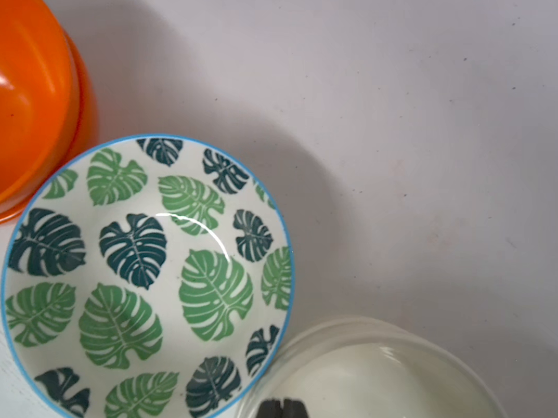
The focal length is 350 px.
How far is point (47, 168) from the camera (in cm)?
14.8
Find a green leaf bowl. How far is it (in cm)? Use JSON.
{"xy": [148, 268], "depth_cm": 19.3}
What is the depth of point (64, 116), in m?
0.15
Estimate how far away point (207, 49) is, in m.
0.23
